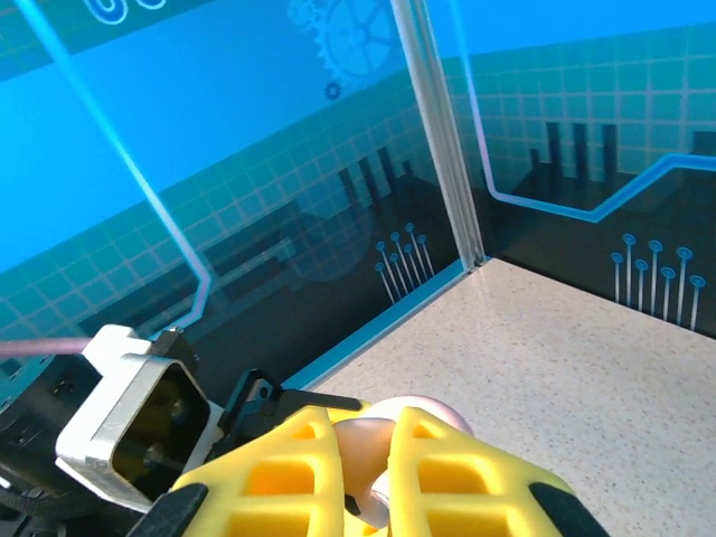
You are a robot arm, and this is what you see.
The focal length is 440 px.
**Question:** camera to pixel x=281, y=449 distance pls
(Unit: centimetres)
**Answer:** Approximately 7.3 centimetres.

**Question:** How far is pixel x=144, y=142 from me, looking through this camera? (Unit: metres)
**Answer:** Roughly 0.606 metres from the viewpoint.

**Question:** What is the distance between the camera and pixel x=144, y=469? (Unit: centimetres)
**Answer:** 15.1 centimetres from the camera.

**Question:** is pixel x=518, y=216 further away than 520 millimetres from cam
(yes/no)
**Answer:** yes

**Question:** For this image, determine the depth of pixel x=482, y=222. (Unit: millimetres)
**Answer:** Pixel x=482, y=222 sits about 905 millimetres away.

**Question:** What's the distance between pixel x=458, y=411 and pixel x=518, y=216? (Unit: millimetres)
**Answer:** ~378 millimetres

